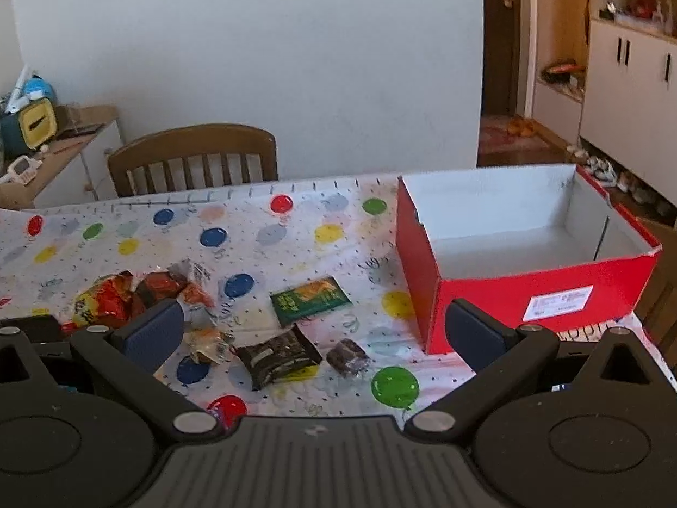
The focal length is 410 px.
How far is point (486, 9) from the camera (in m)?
2.555
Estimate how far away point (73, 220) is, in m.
0.686
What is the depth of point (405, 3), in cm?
116.4
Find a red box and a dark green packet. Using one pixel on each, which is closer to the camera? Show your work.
Red box: pixel (532, 244), depth: about 52.1 cm
Dark green packet: pixel (317, 295), depth: about 47.1 cm
Compare the depths: 47.1 < 52.1
Closer to the camera: dark green packet
